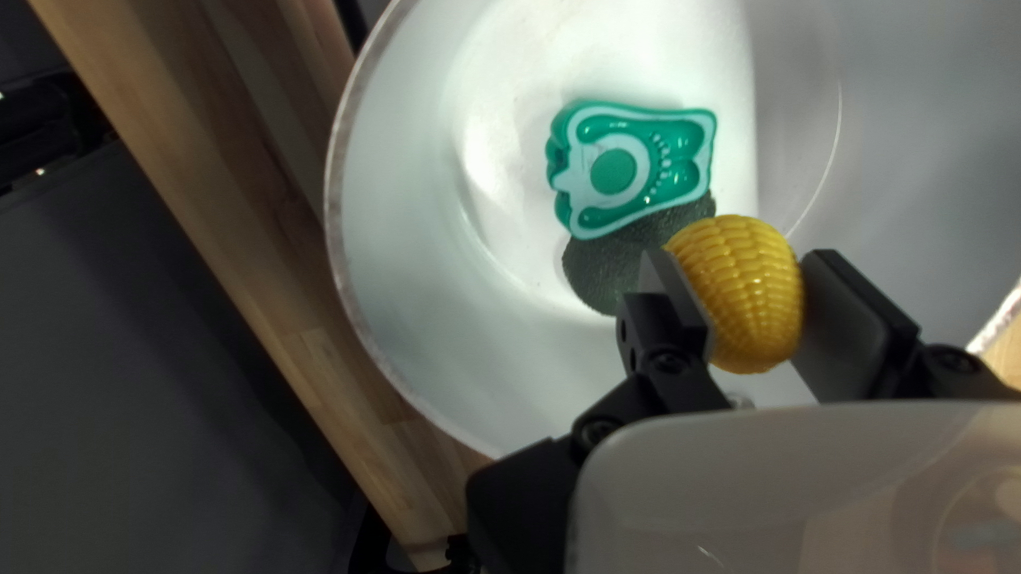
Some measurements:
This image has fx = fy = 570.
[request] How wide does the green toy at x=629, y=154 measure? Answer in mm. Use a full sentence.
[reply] The real width of the green toy at x=629, y=154 is roughly 60 millimeters.
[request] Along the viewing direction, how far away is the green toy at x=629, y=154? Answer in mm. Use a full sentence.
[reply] The green toy at x=629, y=154 lies at roughly 203 millimeters from the camera.
